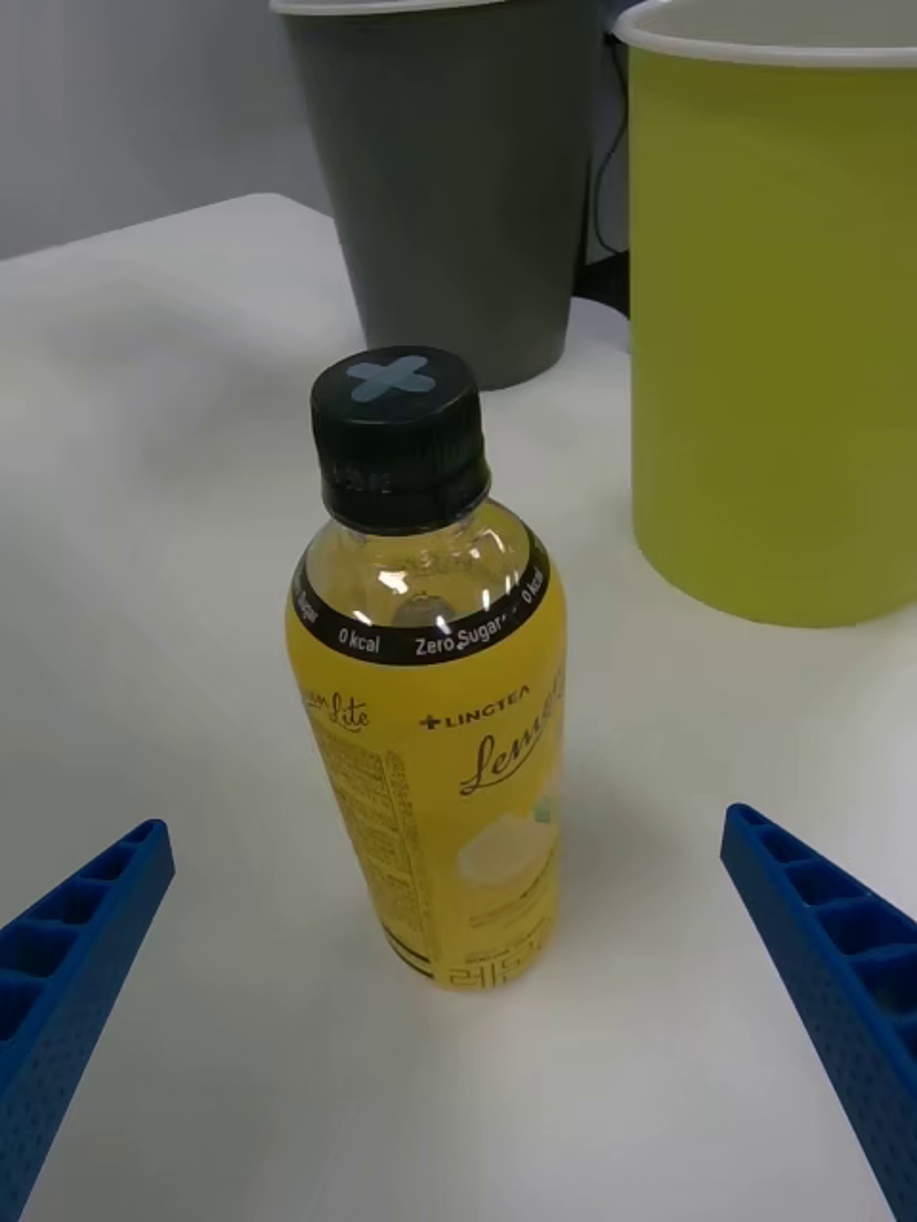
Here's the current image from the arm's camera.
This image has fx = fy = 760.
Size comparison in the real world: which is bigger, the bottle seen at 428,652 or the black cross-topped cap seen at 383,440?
The bottle
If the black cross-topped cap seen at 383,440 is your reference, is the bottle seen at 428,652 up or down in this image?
Down
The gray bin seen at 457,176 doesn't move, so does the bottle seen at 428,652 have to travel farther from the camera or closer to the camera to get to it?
Farther
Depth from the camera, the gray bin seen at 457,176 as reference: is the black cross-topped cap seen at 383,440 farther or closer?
Closer
